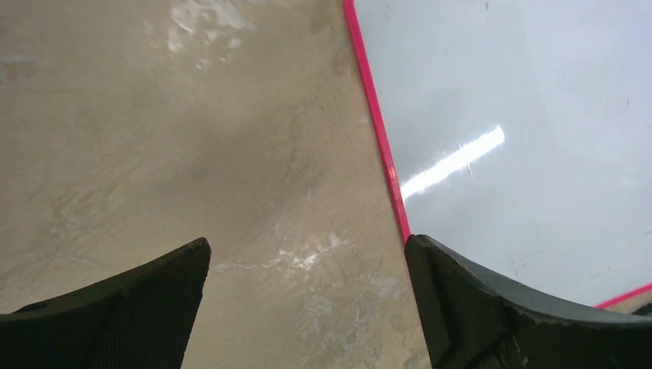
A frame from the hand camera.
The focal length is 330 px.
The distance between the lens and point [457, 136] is 21.9 centimeters.
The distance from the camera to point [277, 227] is 21.3 centimeters.
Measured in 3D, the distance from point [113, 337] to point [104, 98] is 15.3 centimeters.
